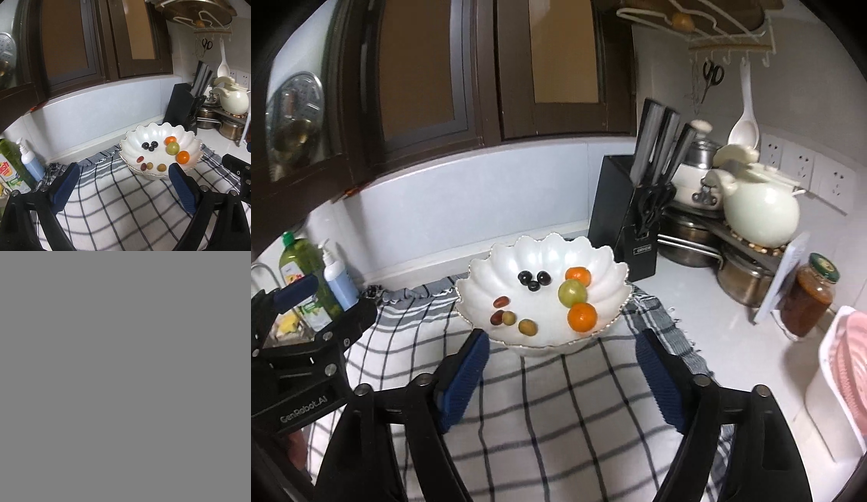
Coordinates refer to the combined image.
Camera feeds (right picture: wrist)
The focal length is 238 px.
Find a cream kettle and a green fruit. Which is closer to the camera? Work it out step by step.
Cream kettle: at (760, 212), depth: about 27.2 cm
Green fruit: at (571, 294), depth: about 38.0 cm
Comparison: 27.2 < 38.0
Closer: cream kettle
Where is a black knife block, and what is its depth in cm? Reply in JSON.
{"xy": [631, 221], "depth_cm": 39.1}
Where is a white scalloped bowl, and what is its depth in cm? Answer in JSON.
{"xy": [605, 270], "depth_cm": 42.4}
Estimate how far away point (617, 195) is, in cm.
38.5
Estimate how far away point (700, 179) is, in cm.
39.9
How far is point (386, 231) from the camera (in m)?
0.404
